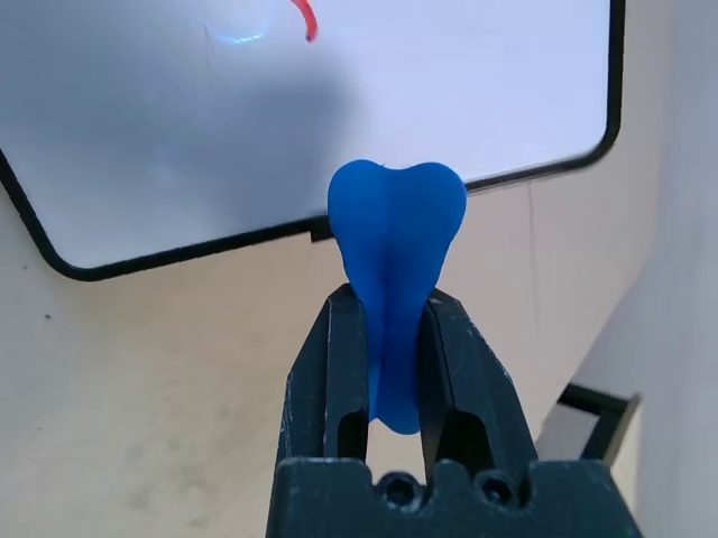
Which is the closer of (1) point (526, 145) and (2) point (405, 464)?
(1) point (526, 145)

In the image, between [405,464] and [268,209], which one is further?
[405,464]

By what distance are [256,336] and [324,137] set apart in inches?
4.10

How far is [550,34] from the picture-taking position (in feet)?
0.49

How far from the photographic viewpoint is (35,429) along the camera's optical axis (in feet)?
0.51

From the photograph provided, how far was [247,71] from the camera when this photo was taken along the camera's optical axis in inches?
5.58

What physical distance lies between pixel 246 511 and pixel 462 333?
0.582 ft

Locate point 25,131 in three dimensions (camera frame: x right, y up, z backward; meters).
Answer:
(-0.106, 0.044, -0.141)

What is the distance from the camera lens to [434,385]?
0.09 m

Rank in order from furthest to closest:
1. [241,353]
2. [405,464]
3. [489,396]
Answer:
[405,464], [241,353], [489,396]

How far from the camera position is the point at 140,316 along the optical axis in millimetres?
175

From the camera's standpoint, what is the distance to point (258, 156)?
152mm

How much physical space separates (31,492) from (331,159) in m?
0.16

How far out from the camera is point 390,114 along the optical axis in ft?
0.49

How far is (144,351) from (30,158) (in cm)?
8.0

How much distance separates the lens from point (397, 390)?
0.376ft

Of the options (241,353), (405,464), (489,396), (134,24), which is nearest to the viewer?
(489,396)

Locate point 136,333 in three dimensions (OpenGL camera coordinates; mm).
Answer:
(-86, -26, -175)

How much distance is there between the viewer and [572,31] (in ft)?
0.49

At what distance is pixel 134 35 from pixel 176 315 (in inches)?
4.11

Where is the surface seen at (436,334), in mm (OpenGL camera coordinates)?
(19, -15, -98)

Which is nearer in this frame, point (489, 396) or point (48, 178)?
point (489, 396)
